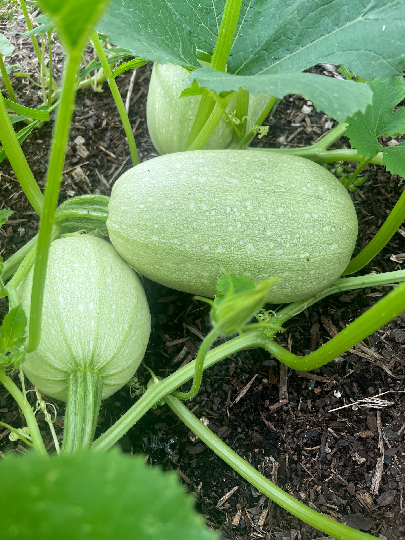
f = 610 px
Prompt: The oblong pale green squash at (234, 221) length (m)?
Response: Approx. 0.233m

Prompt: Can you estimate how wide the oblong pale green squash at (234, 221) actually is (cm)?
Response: Approx. 13.9cm

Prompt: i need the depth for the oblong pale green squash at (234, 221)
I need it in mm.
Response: Approx. 557mm

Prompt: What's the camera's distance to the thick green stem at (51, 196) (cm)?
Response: Approx. 37.1cm

